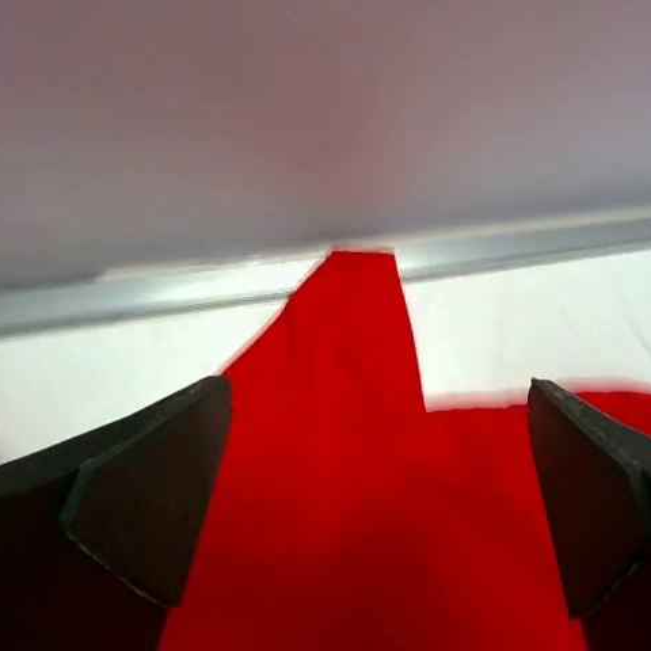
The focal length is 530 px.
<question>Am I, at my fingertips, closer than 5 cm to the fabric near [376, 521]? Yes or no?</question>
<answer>no</answer>
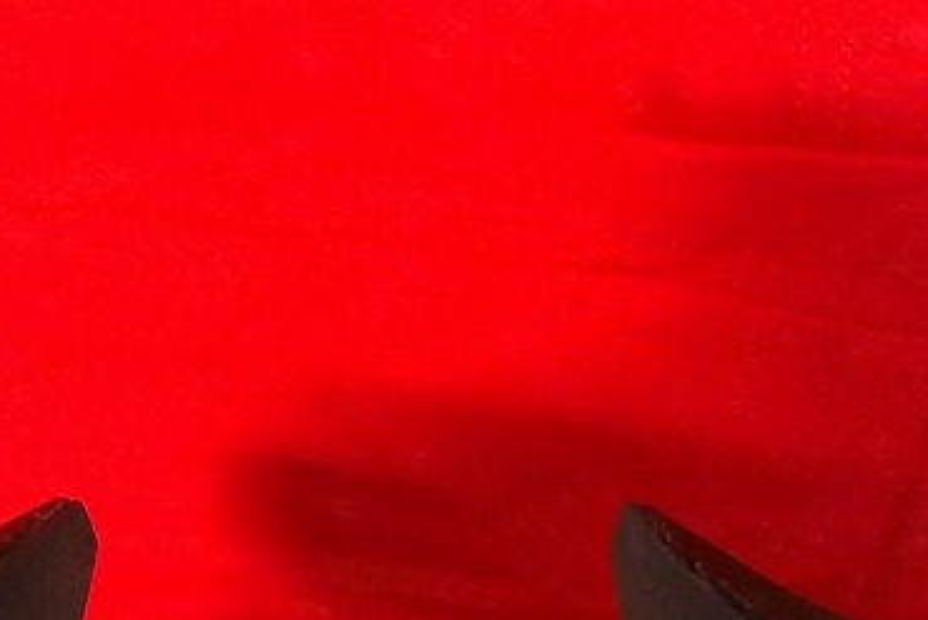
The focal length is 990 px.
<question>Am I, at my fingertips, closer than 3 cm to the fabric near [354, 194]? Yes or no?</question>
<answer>no</answer>
